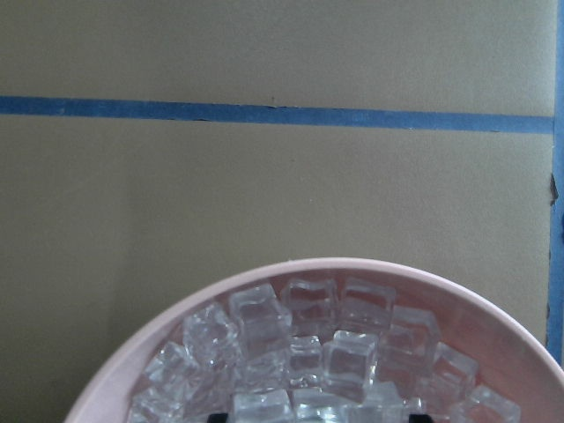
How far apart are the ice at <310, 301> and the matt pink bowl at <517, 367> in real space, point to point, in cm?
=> 8.7
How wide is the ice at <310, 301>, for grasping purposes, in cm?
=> 2.1
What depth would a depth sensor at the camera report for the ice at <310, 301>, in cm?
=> 18.7
